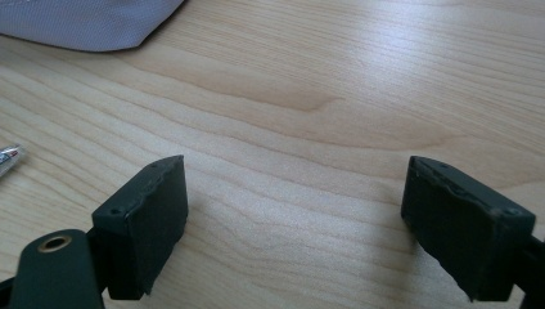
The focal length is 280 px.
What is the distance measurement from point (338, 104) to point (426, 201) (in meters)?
0.062

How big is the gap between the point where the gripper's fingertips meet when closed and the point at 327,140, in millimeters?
19

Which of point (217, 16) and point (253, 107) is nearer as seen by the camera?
point (253, 107)

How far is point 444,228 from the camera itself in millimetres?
71

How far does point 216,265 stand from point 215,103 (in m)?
0.069

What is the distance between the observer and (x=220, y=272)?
93mm

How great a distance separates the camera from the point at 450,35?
0.489 feet

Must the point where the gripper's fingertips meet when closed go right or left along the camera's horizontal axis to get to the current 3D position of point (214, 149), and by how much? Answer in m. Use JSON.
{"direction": "left", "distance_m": 0.033}

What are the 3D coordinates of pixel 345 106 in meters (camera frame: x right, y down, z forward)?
(0.033, -0.022, 0.126)

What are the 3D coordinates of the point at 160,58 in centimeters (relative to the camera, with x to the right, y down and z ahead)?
(-5.7, -4.8, 14.1)

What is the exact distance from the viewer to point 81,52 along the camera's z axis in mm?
143

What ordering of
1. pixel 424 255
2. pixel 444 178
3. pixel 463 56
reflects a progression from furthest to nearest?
pixel 463 56 > pixel 424 255 > pixel 444 178

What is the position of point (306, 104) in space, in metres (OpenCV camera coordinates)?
(0.016, -0.022, 0.127)

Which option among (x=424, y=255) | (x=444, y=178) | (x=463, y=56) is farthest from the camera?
(x=463, y=56)

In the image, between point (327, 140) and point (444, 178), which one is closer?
point (444, 178)

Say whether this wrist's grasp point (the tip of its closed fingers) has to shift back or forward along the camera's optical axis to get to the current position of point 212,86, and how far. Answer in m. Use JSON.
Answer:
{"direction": "forward", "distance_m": 0.019}

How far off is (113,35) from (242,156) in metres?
0.088

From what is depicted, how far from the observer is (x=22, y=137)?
0.118m

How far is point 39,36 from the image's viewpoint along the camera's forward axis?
0.136 meters

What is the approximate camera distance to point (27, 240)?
0.321 feet

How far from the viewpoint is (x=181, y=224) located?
3.70 inches

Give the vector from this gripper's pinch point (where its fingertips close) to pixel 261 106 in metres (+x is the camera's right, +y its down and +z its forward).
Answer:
(-0.013, -0.028, 0.014)

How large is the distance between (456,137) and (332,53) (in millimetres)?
70

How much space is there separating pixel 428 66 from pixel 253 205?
0.111 m

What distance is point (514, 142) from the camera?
0.117 meters

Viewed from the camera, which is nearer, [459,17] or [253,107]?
[253,107]
